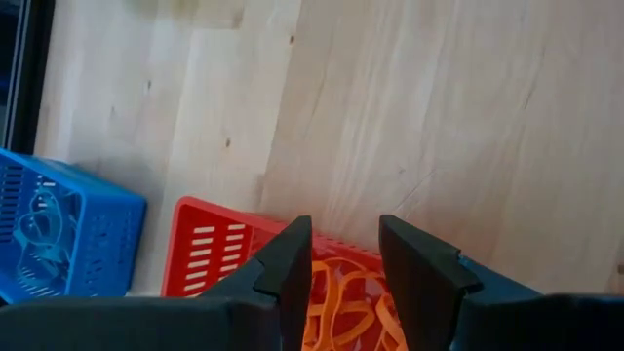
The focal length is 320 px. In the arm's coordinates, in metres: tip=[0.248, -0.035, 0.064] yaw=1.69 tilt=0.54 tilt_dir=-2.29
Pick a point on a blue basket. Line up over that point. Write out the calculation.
Blue basket: pixel (98, 214)
Spot straight below the gripper: (383, 217)
Gap right in the picture ≈ -0.192 m
Gap up in the picture ≈ -0.001 m
Picture right, in the arm's axes = (cos(yaw), sin(yaw)) = (cos(1.69), sin(1.69)) = (-0.119, 0.993)
Picture up, in the arm's axes = (-sin(yaw), cos(yaw)) = (-0.993, -0.119)
Move = gap right × picture right + gap up × picture up = -0.192 × (-0.119, 0.993) + (-0.001) × (-0.993, -0.119) = (0.024, -0.191) m
Target = tip + move = (0.248, -0.035) + (0.024, -0.191) = (0.272, -0.226) m
Distance to move = √(0.024² + (-0.191)²) = 0.193 m
Lined up already (within 0.02 m)? 0.193 ≥ 0.02, so no
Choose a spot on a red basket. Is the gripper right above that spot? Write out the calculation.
Red basket: pixel (219, 234)
Spot straight below the gripper: (383, 217)
Gap right in the picture ≈ -0.098 m
Gap up in the picture ≈ -0.011 m
Picture right, in the arm's axes = (cos(yaw), sin(yaw)) = (cos(1.69), sin(1.69)) = (-0.119, 0.993)
Picture up, in the arm's axes = (-sin(yaw), cos(yaw)) = (-0.993, -0.119)
Move = gap right × picture right + gap up × picture up = -0.098 × (-0.119, 0.993) + (-0.011) × (-0.993, -0.119) = (0.023, -0.096) m
Target = tip + move = (0.248, -0.035) + (0.023, -0.096) = (0.271, -0.131) m
Distance to move = √(0.023² + (-0.096)²) = 0.099 m
Lined up (within 0.02 m)? 0.099 ≥ 0.02, so no
